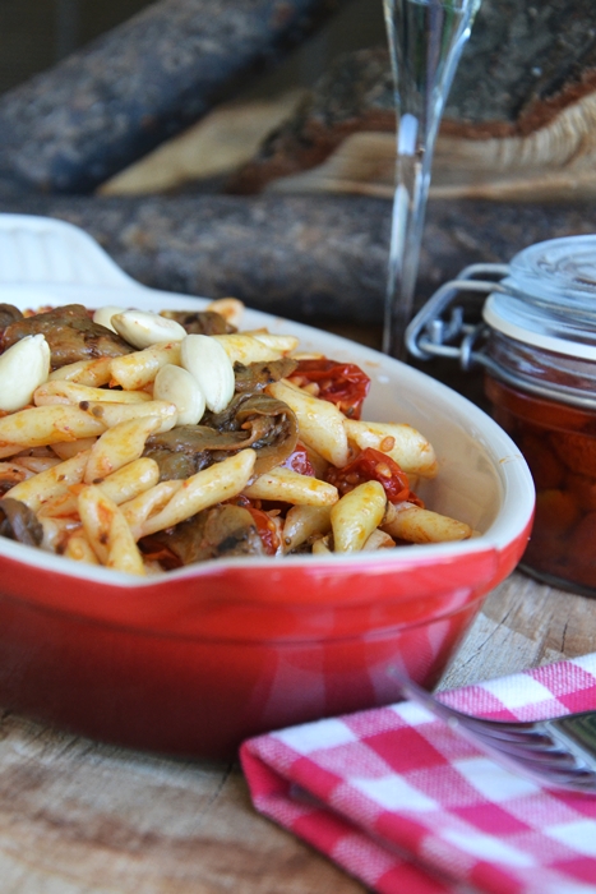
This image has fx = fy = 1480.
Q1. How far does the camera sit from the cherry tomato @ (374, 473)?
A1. 416 mm.

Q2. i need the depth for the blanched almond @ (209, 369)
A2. 404 mm.

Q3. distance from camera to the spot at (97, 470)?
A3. 377 mm.

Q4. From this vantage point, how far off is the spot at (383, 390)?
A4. 479 mm.

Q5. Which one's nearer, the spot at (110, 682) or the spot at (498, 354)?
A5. The spot at (110, 682).

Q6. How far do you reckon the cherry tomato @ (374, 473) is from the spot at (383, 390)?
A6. 68 mm.

